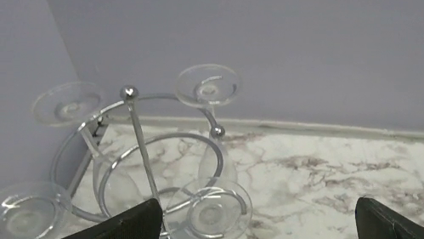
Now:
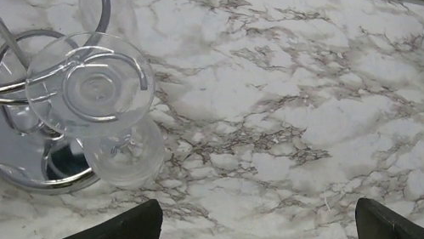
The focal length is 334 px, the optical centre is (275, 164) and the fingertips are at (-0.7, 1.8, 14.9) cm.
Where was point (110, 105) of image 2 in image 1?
[219, 227]
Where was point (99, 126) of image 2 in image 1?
out of view
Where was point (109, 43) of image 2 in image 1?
[220, 185]
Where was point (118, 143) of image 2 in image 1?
out of view
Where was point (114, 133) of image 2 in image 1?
out of view
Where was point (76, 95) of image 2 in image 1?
[196, 221]
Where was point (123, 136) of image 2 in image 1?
out of view
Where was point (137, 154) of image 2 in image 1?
out of view
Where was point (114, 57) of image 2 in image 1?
[223, 193]
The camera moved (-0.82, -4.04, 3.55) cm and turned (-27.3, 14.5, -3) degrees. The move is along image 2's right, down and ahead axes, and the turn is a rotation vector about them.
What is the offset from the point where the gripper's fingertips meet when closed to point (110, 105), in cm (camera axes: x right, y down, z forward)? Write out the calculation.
Same point in image 1: (219, 227)
Lens distortion: small
Corrected for the turn = (219, 227) rotated by (27.3, -14.5, 3) degrees = (122, 56)
Disparity in y = 56 - 105 = -49 px
Pixels from centre = 56 - 164 = -108 px
Depth = (focal length · move down - pixels from centre · move ahead) / disparity = (334 · (-4.04) - (-108) · 3.55) / (-49) = (-1349.36 - (-383.4)) / (-49) = -965.96 / (-49) = 19.7 cm
Right of the camera = (x - centre x) · depth / focal length = (110 - 275) · 19.7 / 334 = -9.7 cm
Down from the camera = (y - centre y) · depth / focal length = (105 - 164) · 19.7 / 334 = -3.5 cm
Offset = (right, down, depth) - fingertips = (-9.7, -3.5, 19.7) - (-0.7, 1.8, 14.9) = (-9.0, -5.3, 4.8) cm
Between the fingers? no
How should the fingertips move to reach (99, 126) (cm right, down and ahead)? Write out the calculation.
Same point in image 1: out of view, so can't triangulate
Depth ≈ 19.5 cm
Right of the camera = (x - centre x) · depth / focal length = (99 - 275) · 19.5 / 334 = -10.3 cm
Down from the camera = (y - centre y) · depth / focal length = (126 - 164) · 19.5 / 334 = -2.2 cm
Offset = (right, down, depth) - fingertips = (-10.3, -2.2, 19.5) - (-0.7, 1.8, 14.9) = (-9.6, -4.0, 4.6) cm
Between the fingers? no
